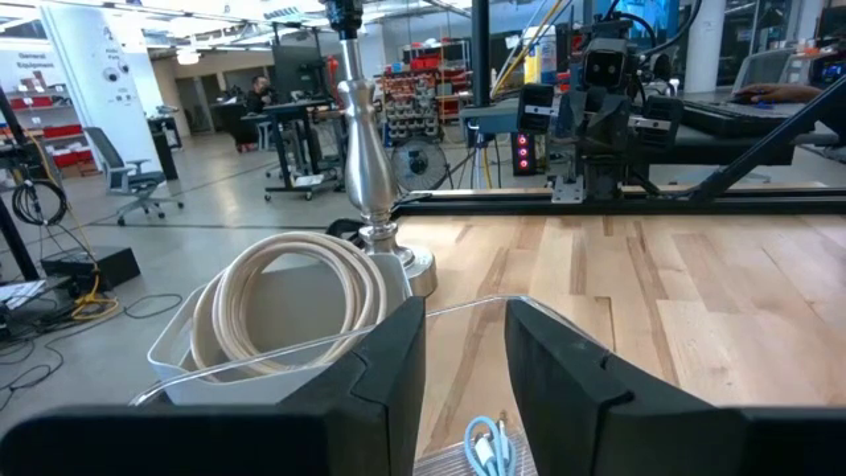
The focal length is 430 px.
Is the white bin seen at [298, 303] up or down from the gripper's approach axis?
down
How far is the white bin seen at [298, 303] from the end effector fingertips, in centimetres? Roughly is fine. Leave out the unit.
31
